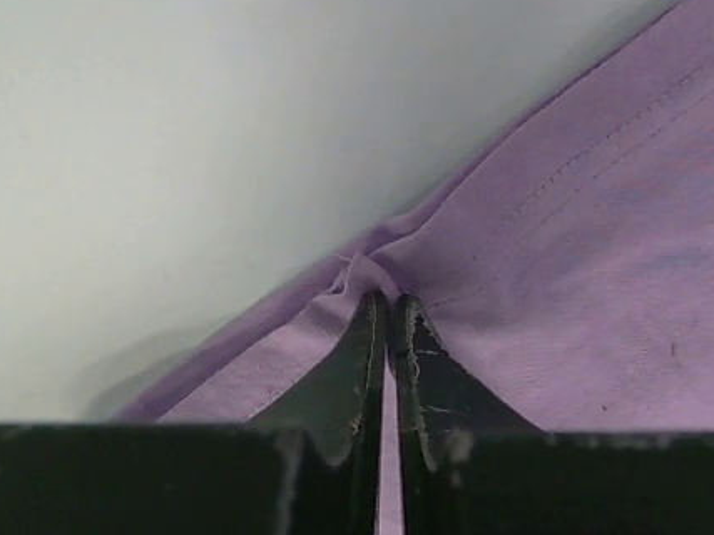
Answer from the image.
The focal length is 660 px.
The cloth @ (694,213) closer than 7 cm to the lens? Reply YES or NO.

NO.

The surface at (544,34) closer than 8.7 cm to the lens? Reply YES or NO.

NO.

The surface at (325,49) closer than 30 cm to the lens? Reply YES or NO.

YES.

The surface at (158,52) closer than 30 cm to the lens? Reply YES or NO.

YES.

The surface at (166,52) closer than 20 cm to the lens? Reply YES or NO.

YES.

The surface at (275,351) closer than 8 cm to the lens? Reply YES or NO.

NO.

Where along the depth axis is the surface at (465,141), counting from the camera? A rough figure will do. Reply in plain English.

Maybe 13 cm.

